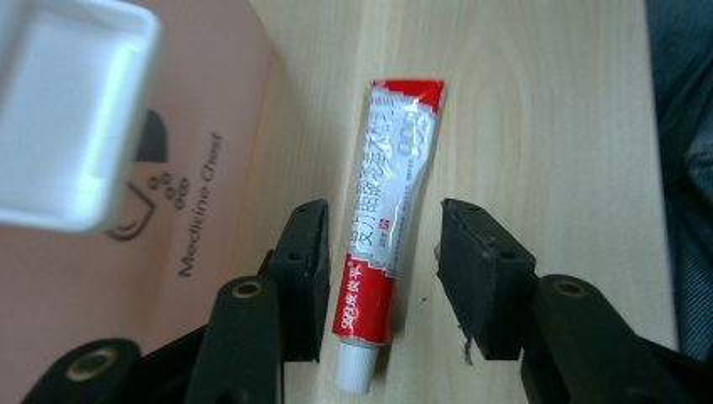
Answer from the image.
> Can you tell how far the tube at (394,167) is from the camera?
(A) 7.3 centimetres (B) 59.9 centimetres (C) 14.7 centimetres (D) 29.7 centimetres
(C)
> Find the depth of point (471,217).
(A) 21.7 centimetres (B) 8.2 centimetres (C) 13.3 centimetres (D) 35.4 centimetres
(B)
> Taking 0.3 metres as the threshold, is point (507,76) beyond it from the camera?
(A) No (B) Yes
(A)
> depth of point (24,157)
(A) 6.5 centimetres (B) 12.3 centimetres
(A)
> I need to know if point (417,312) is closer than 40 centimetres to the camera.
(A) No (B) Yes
(B)
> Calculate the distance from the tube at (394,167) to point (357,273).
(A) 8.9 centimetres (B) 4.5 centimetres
(B)
